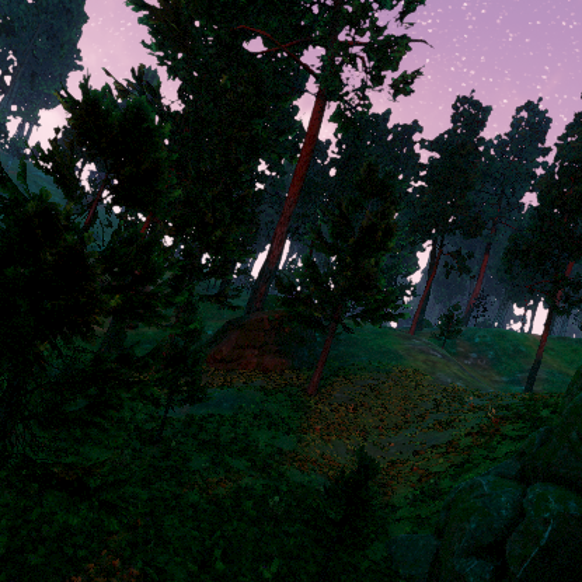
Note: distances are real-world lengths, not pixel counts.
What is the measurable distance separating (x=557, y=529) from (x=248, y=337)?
2896 cm

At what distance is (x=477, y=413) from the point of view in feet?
85.5

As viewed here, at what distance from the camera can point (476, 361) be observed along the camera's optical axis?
181ft

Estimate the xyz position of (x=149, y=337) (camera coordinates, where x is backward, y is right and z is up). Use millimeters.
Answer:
(-43608, -14107, -4761)

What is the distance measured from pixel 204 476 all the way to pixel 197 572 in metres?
5.88

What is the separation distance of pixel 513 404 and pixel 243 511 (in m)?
18.4

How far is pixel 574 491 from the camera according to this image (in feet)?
36.5

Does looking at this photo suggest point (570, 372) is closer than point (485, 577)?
No

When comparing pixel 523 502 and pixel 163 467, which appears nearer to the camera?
pixel 523 502

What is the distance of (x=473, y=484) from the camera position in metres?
12.9

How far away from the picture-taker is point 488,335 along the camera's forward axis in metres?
60.6

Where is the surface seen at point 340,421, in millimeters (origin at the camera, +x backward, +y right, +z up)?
(-26748, 2921, -8000)

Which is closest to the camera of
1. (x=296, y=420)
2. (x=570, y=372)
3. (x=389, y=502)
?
(x=389, y=502)

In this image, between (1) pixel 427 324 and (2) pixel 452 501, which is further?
(1) pixel 427 324

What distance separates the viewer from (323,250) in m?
32.5

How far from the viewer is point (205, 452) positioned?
18.9 m

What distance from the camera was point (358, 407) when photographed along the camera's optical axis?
29.5m

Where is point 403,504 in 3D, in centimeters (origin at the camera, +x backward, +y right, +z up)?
(-1761, 448, -863)

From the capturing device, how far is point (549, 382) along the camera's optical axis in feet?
163

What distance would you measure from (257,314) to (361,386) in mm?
10470

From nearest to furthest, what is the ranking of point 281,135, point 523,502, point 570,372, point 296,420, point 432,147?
point 523,502 < point 296,420 < point 281,135 < point 570,372 < point 432,147

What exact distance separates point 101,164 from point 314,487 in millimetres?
64532

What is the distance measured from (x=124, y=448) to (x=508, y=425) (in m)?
17.1
